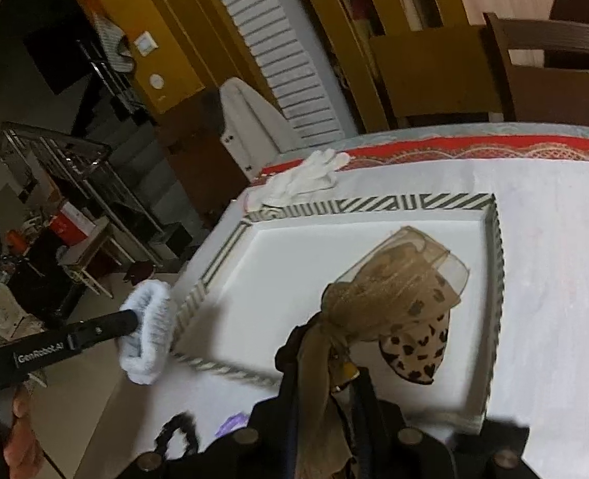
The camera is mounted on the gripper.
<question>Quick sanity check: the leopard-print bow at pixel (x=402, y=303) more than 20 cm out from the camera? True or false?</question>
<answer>false</answer>
